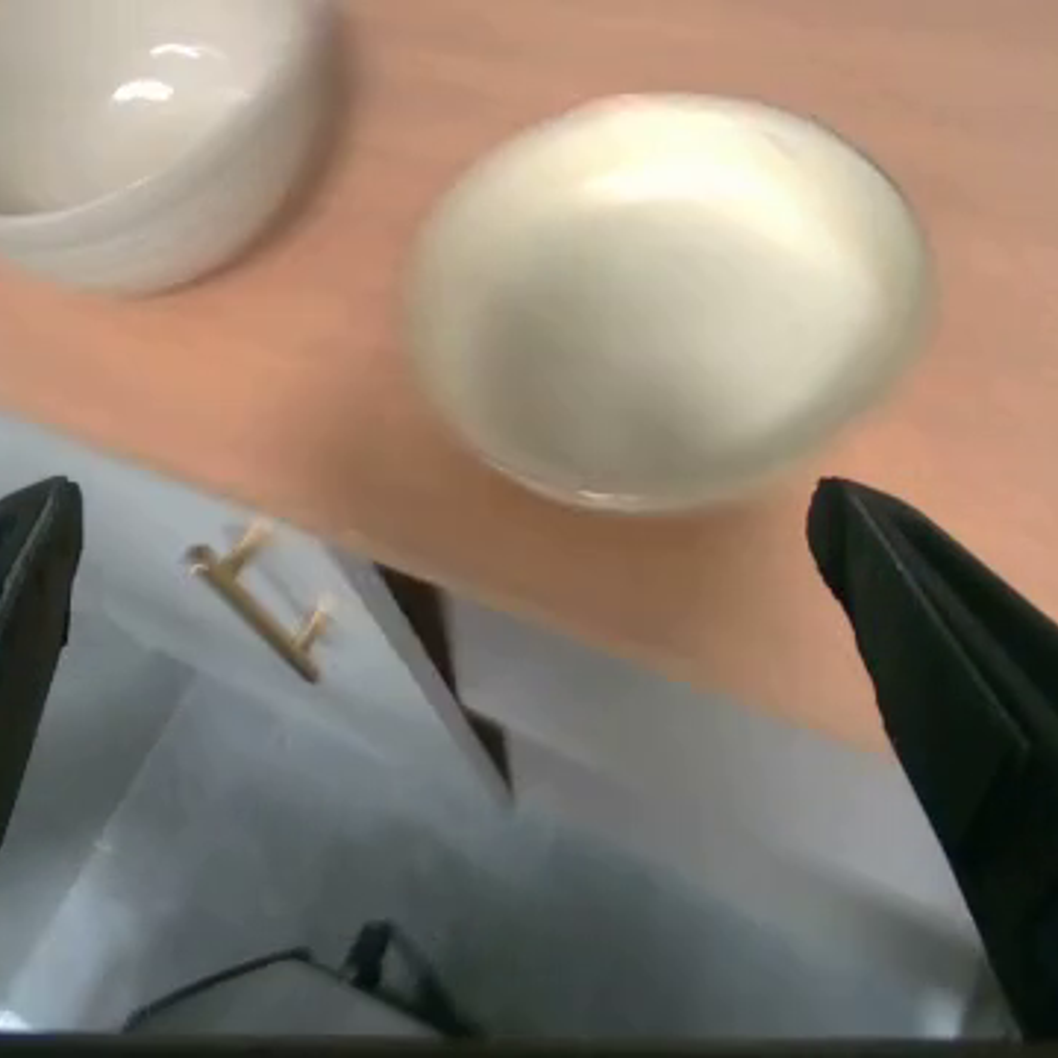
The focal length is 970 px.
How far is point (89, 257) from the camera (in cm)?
31.1
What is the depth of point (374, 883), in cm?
99.2
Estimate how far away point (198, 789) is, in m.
1.093
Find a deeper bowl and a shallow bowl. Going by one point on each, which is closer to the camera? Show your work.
Deeper bowl: pixel (119, 119), depth ~ 36.6 cm
Shallow bowl: pixel (665, 295), depth ~ 30.7 cm
Compare the depths: 30.7 < 36.6
Answer: shallow bowl
